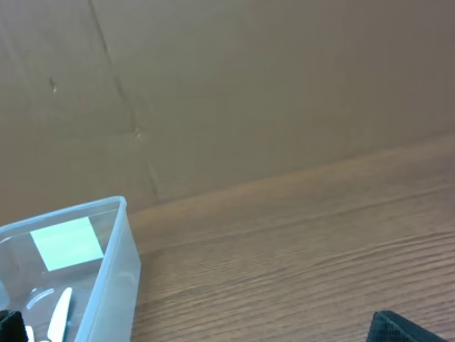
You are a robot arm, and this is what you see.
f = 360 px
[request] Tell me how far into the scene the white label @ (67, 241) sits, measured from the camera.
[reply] 47.3 centimeters
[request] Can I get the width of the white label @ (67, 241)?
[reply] 8.0 centimeters
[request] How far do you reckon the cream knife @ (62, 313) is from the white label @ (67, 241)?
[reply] 9.3 centimeters
